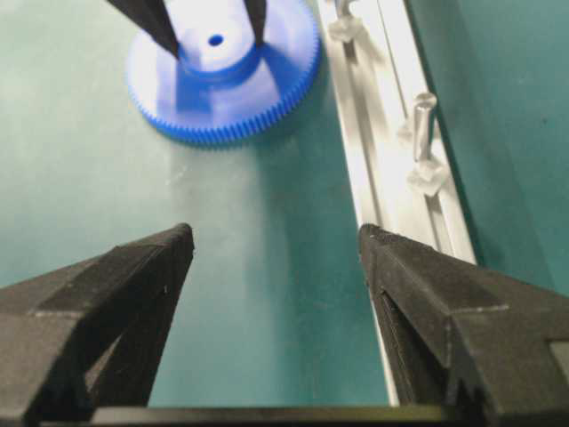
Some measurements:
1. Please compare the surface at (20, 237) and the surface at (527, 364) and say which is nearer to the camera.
the surface at (527, 364)
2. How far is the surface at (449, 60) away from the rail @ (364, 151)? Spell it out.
ten centimetres
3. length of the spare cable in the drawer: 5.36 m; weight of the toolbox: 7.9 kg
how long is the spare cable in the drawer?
the spare cable is 5.36 m long.
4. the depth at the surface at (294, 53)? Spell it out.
forty centimetres
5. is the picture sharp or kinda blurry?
a bit soft and blurry
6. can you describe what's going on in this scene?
two dark gripper fingers reach in from the bottom corners over a greenish surface. a round blue part with a toothed edge sits near the top, with something dark partly in front of it. to the right there's a long silvery metal piece with shiny hardware on it.
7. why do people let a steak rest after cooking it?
resting helps the meat hold onto its juices when you cut it.
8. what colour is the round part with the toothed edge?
it's blue.
